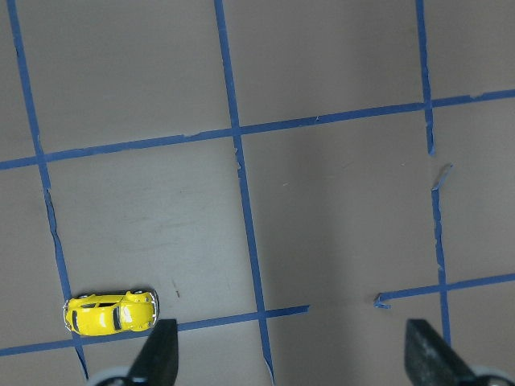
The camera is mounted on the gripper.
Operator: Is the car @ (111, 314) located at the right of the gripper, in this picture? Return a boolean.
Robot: False
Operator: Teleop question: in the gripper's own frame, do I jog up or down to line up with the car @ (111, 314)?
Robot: Down
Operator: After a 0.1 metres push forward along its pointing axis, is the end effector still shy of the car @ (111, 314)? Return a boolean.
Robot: True
